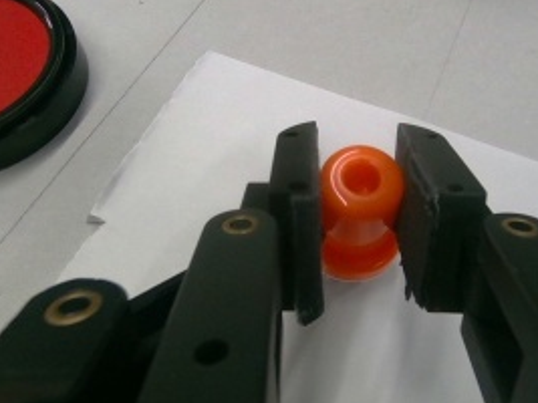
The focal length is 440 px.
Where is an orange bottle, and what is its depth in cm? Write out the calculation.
Position in the image: (359, 172)
Endpoints: (361, 146), (361, 279)
Size in pixels = 279 − 146 = 133 px
Real size ≈ 3.2 cm
Depth = focal length × real size / size in pixels = 440 × 3.2 / 133 = 10.6 cm
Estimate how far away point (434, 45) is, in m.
0.164
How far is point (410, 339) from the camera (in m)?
0.115
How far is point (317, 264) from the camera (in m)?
0.082
